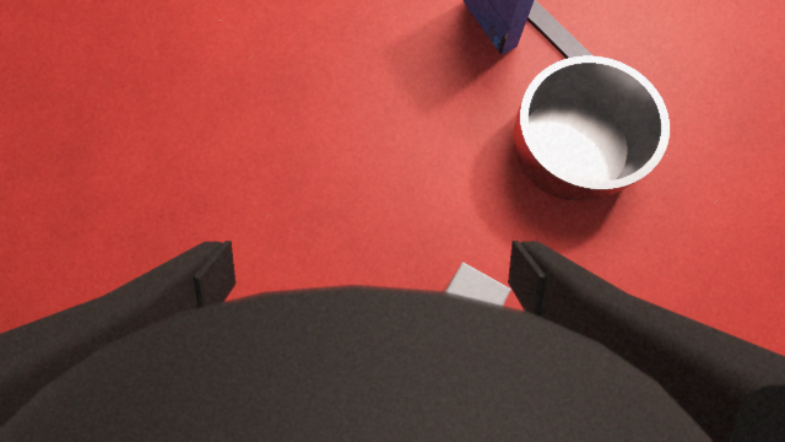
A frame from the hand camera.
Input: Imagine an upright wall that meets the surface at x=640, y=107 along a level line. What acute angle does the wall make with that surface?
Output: 3°
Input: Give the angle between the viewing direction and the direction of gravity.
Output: 15°
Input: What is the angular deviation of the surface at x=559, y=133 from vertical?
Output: 90°
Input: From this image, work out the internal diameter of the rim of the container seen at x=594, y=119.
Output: 76 mm
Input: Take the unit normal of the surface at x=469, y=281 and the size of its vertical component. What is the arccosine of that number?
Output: 0°
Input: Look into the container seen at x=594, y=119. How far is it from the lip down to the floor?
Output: 34 mm
